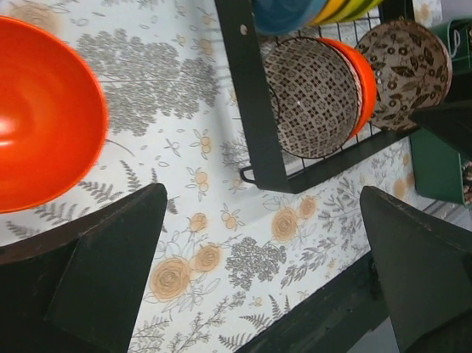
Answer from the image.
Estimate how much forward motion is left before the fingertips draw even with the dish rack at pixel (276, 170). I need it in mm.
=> The gripper's remaining advance to be level with the dish rack at pixel (276, 170) is 99 millimetres.
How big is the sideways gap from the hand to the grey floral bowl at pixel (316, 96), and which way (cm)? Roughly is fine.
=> Compared with the fingertips, the grey floral bowl at pixel (316, 96) sits off to the side by 5 centimetres to the right.
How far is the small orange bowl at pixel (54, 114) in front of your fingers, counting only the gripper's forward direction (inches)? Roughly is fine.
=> The axial distance from the jaws to the small orange bowl at pixel (54, 114) is 3 inches.
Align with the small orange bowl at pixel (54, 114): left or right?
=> In this image, the small orange bowl at pixel (54, 114) sits on the gripper's left.
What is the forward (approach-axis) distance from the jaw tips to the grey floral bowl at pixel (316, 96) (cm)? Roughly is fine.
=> The grey floral bowl at pixel (316, 96) lies ahead of the gripper tips, along the gripper axis, by 17 centimetres.
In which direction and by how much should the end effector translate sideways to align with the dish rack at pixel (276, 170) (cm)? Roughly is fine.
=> To line the gripper up with the dish rack at pixel (276, 170), it needs to move 1 centimetre to the right.
